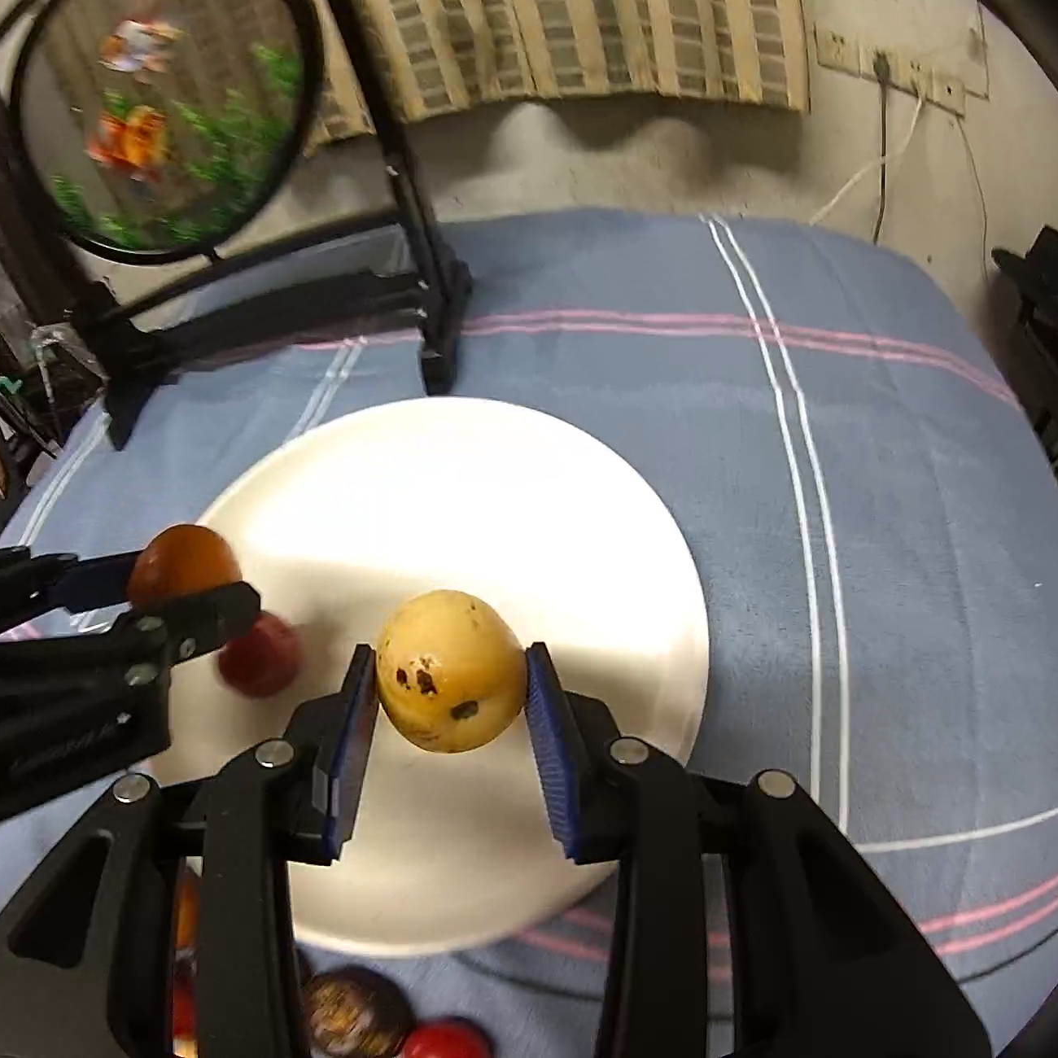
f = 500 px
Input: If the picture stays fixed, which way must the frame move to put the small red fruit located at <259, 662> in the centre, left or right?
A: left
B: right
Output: A
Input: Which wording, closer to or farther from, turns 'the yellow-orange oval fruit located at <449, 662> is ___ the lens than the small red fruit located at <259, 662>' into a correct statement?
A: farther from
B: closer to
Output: B
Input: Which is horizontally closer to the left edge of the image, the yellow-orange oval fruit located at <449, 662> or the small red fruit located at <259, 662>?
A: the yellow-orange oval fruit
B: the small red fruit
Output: B
